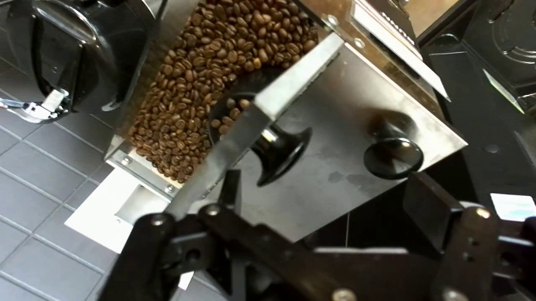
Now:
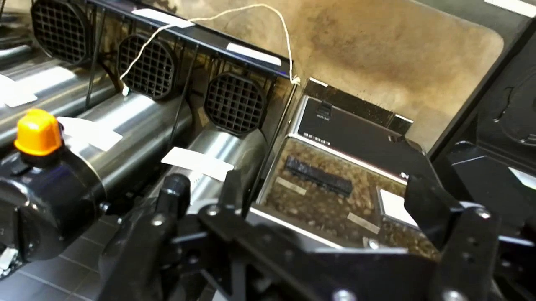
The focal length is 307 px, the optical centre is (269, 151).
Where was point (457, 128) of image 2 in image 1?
[452, 19]
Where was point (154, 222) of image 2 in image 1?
on the gripper
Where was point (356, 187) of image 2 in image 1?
out of view
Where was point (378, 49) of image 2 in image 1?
out of view
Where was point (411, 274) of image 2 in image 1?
on the gripper
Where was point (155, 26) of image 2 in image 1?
out of view
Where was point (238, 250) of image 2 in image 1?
on the gripper
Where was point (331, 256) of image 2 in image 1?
on the gripper
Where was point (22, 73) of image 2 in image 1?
out of view
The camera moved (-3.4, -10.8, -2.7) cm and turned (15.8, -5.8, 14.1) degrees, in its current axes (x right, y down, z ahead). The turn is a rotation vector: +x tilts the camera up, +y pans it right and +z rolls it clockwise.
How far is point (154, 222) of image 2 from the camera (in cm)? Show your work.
Same point in image 1: it moves with the camera, so can't triangulate
Depth by eye ≈ 10.4 cm
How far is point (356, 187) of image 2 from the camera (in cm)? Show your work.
Same point in image 1: out of view, so can't triangulate
Depth by eye ≈ 30.6 cm
